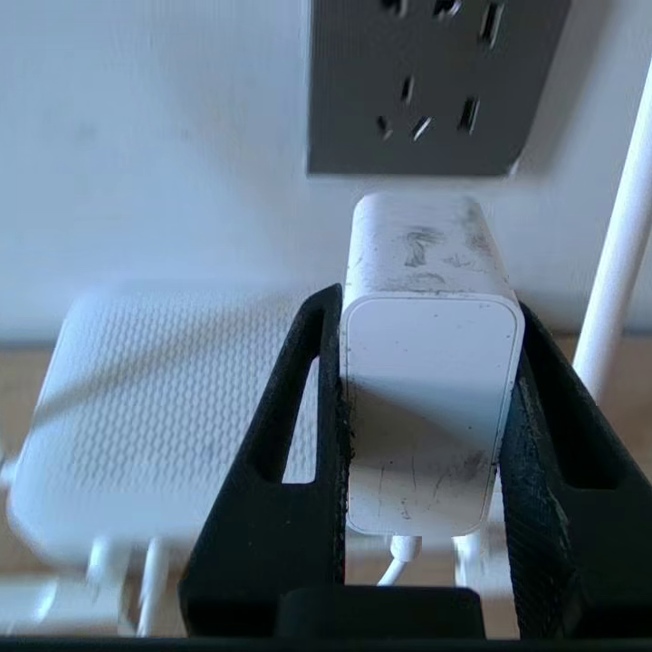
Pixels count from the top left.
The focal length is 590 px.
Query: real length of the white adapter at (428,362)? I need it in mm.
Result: 70 millimeters
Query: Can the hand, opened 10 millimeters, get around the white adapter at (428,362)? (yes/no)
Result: No
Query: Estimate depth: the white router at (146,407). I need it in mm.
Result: 251 millimeters
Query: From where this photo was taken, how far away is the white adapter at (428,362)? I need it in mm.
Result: 100 millimeters
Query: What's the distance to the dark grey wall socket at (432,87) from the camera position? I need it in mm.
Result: 223 millimeters
